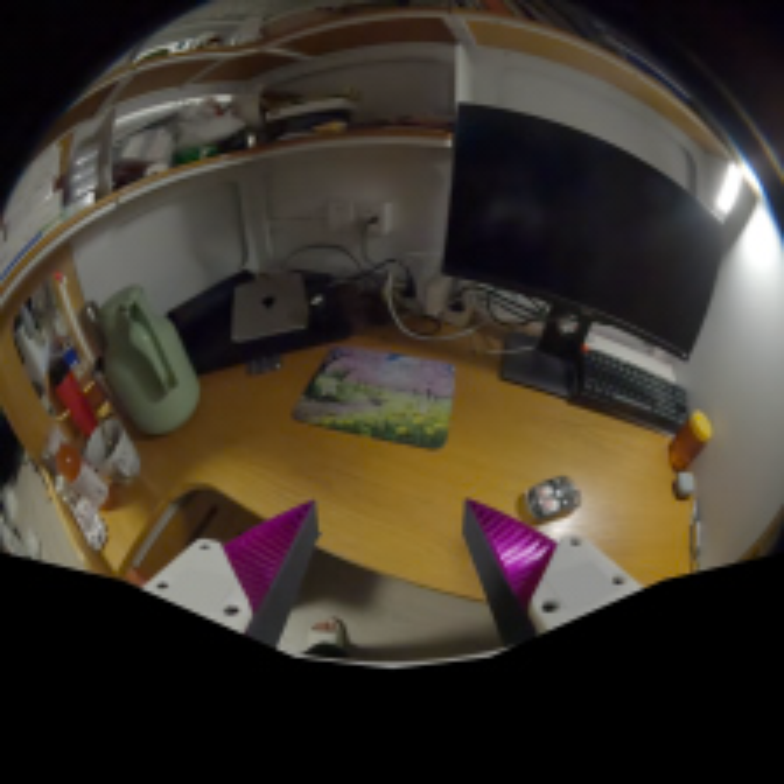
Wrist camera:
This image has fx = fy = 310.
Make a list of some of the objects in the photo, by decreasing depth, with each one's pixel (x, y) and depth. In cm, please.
1. silver laptop: [267, 306], 68.0 cm
2. colorful mouse pad: [365, 393], 55.6 cm
3. black keyboard: [607, 383], 52.0 cm
4. computer mouse: [551, 498], 37.8 cm
5. green plastic pitcher: [148, 365], 35.7 cm

